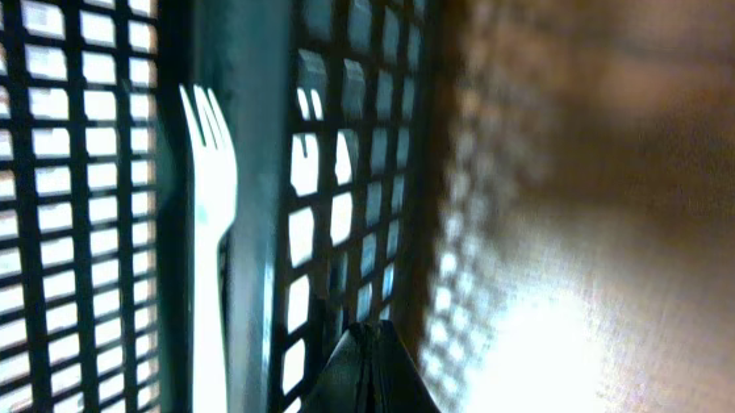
**What distance separates the spot at pixel column 719, row 55 from the camera?**
I'd estimate 3.7 inches.

**What distance separates the spot at pixel column 408, row 404 from the camera?**
I'd estimate 2.5 inches.

**What distance separates the spot at pixel column 714, row 334 from the camera?**
I'd estimate 4.0 inches.

**What distance separates the spot at pixel column 626, row 267 from the camera?**
I'd estimate 4.3 inches.

**What distance separates the spot at pixel column 680, row 400 from the camera?**
I'd estimate 4.3 inches.

